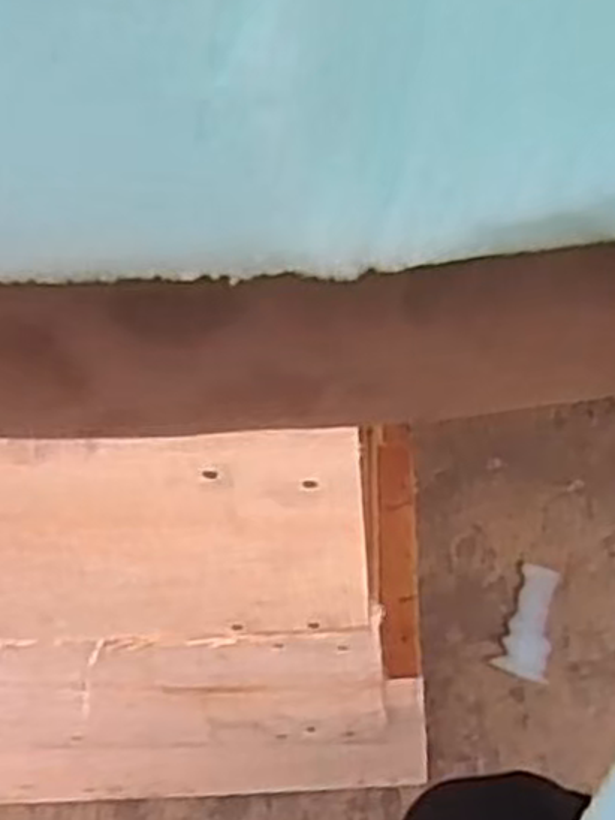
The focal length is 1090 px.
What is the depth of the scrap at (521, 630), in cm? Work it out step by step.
Edges: (550, 568), (515, 677)
Physical size ≈ 9.1 cm
Size in the image = √((550 - 515)² + (677 - 568)²) = 114 px
Depth = focal length × physical size / size in the image = 1090 × 9.1 / 114 = 87.0 cm
